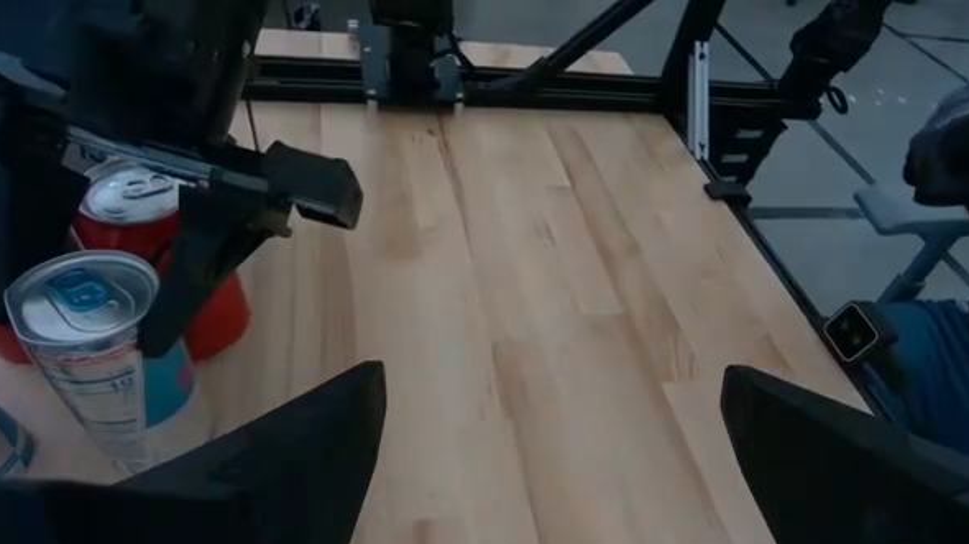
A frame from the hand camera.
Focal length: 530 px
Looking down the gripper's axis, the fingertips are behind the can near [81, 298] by 103 millimetres.
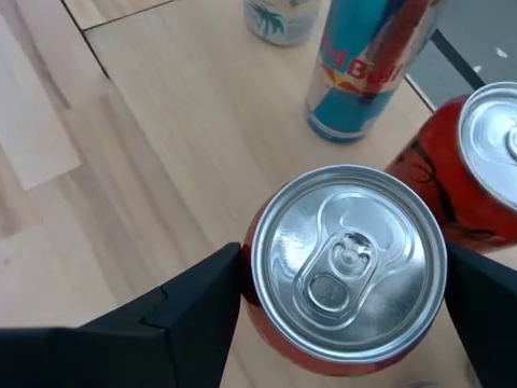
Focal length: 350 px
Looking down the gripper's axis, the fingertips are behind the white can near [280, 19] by 180 millimetres.
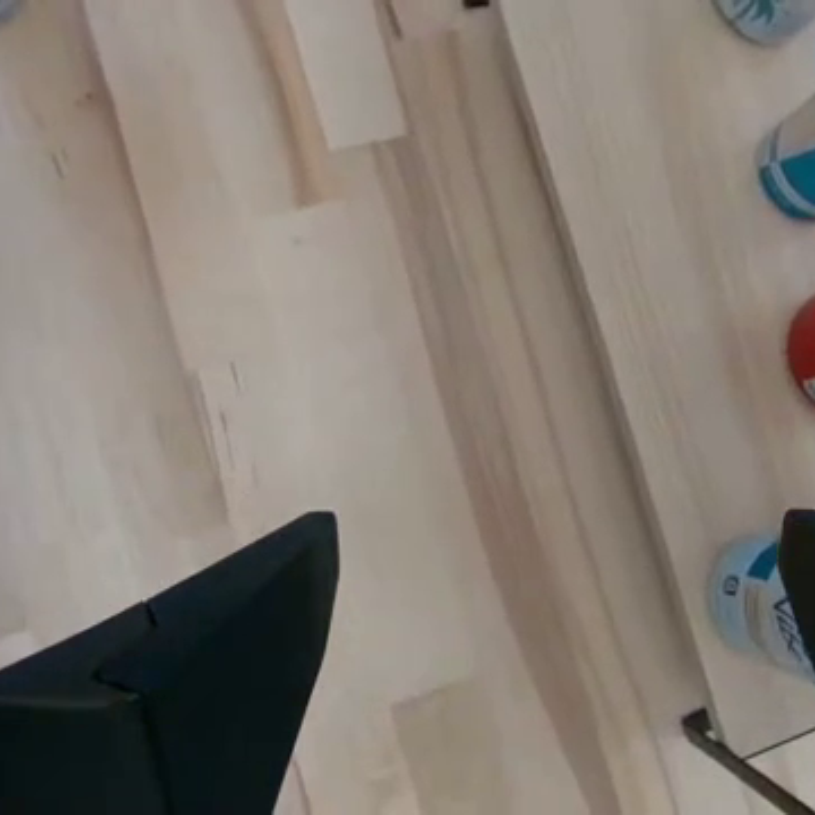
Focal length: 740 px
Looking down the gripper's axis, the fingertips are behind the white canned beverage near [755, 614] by 151 millimetres.
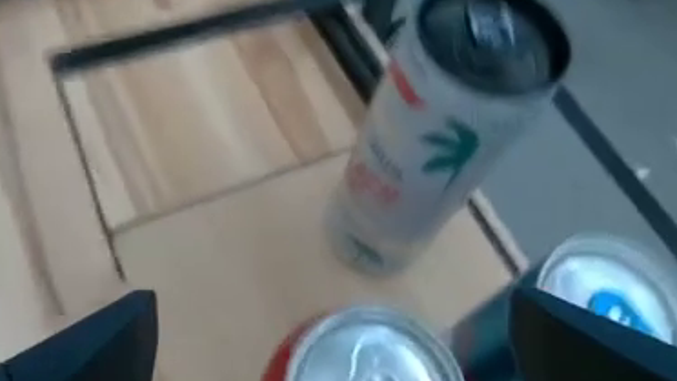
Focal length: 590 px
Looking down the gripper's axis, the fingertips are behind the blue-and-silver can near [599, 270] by 74 millimetres.
